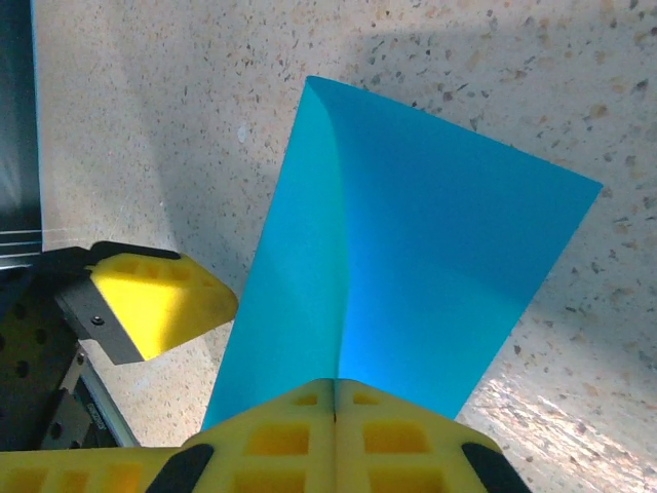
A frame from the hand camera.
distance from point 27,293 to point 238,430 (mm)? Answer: 143 mm.
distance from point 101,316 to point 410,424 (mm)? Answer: 166 mm.
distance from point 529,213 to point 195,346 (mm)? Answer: 217 mm.
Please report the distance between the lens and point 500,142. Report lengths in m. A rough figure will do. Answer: 0.11 m.
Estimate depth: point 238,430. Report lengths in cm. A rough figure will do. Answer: 7 cm.
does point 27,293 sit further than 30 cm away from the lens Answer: No.
